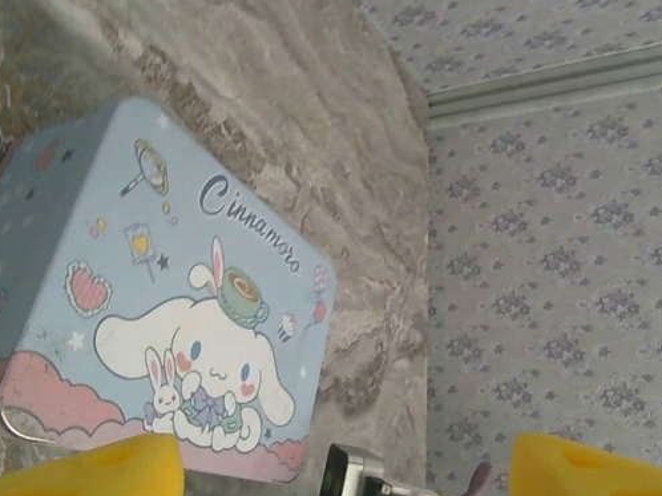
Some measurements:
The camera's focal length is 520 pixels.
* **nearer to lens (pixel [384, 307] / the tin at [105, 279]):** the tin at [105, 279]
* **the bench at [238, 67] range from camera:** 37.8 centimetres
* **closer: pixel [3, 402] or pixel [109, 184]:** pixel [3, 402]
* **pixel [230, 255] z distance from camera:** 24.1 centimetres
